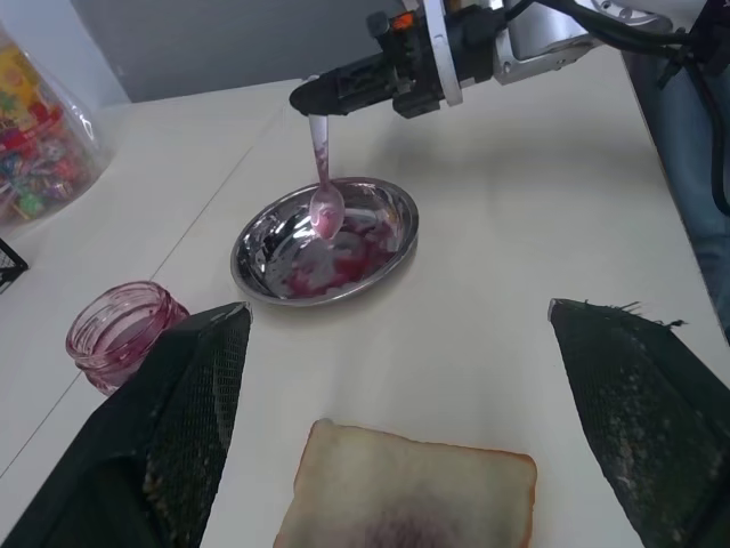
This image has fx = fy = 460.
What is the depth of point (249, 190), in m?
0.46
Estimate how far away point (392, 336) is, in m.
0.28
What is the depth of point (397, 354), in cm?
27.0
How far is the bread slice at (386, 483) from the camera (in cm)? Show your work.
Real size ≈ 11.0 cm
Edge pixels: (294, 483), (535, 483)
Size in pixels = 535 - 294 = 241 px
Depth = focal length * real size / size in pixels = 460 * 11.0 / 241 = 21.0 cm
